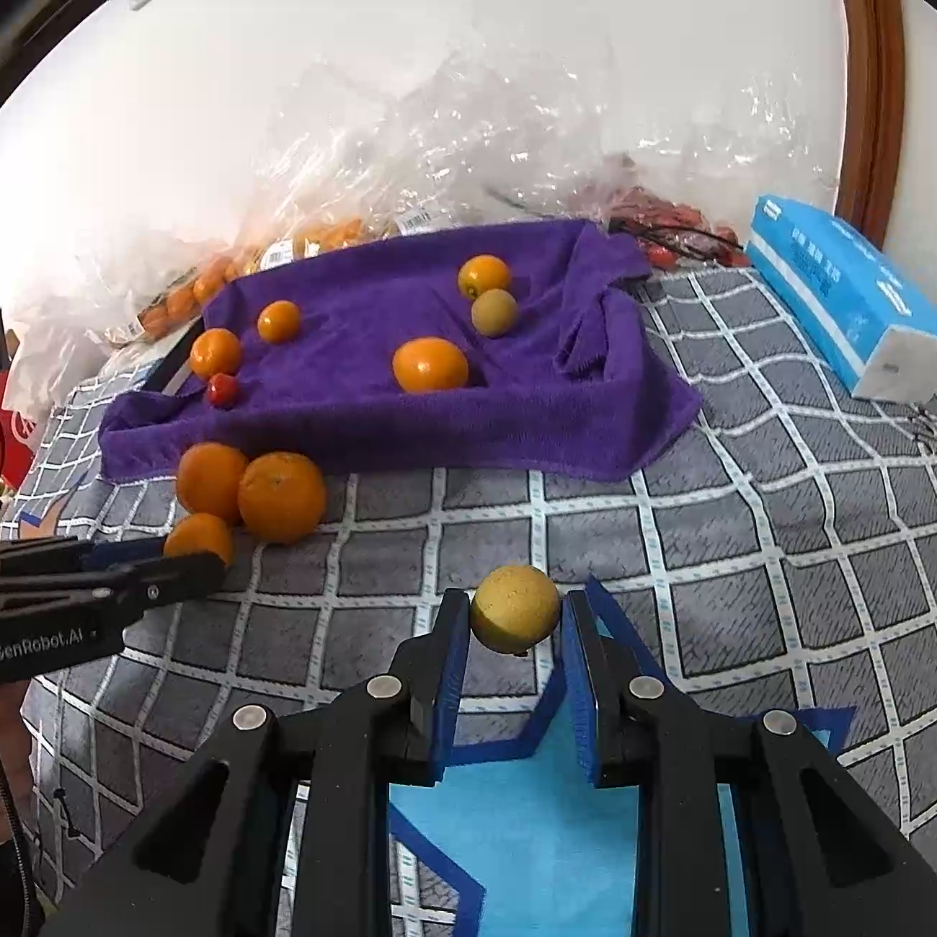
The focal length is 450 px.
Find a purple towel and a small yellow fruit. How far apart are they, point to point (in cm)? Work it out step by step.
Purple towel: at (572, 391), depth: about 16.6 cm
Small yellow fruit: at (516, 600), depth: about 10.9 cm
Offset across the image: about 6.8 cm
Depth offset = 16.6 - 10.9 = 5.7 cm
Total distance = sqrt(offset across the image^2 + depth offset^2) = sqrt(6.8^2 + 5.7^2) = 8.9 cm
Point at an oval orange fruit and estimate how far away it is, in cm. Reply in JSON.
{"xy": [280, 489], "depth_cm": 16.6}
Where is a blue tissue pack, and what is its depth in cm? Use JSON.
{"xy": [876, 330], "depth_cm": 15.7}
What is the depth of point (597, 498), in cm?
17.5
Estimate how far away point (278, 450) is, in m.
0.192
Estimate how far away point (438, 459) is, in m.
0.191
